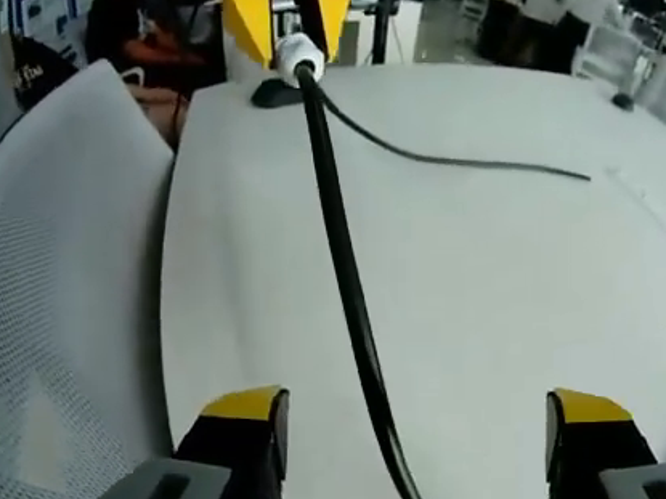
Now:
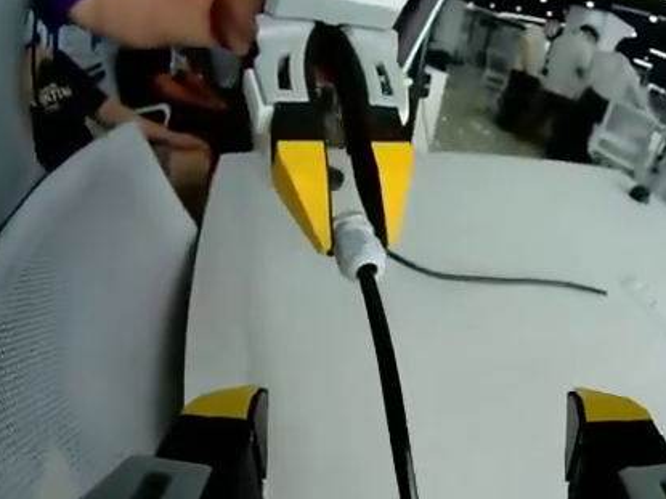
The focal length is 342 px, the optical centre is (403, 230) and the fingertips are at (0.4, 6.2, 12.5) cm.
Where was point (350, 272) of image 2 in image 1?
[287, 71]
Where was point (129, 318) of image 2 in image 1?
[106, 240]
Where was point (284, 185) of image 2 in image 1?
[232, 18]
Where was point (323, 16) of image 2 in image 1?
out of view
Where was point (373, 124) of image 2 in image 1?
out of view
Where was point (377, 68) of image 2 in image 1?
out of view
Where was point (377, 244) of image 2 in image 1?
[316, 49]
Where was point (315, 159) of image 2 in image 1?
out of view
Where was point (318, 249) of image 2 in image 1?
[261, 61]
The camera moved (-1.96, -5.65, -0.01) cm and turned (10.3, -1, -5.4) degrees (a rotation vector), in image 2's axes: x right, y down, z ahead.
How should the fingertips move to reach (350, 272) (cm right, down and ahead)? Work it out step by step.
In image 1: (287, 71)
Lens distortion: too large to triangulate
Estimated depth ≈ 13.2 cm
Right of the camera = (x − centre x) × depth / focal length = (350 − 403) × 13.2 / 342 = -2.0 cm
Down from the camera = (y − centre y) × depth / focal length = (272 − 230) × 13.2 / 342 = 1.6 cm
Offset = (right, down, depth) − fingertips = (-2.0, 1.6, 13.2) − (0.4, 6.2, 12.5) = (-2.4, -4.6, 0.7) cm
Between the fingers? no
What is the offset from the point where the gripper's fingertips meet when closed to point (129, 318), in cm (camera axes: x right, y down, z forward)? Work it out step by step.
In image 1: (106, 240)
Lens distortion: too large to triangulate
Estimated depth ≈ 21.5 cm
Right of the camera ≈ -23.5 cm
Down from the camera ≈ 7.5 cm
Offset = (right, down, depth) − fingertips = (-23.5, 7.5, 21.5) − (0.4, 6.2, 12.5) = (-23.9, 1.3, 9.0) cm
Between the fingers? no
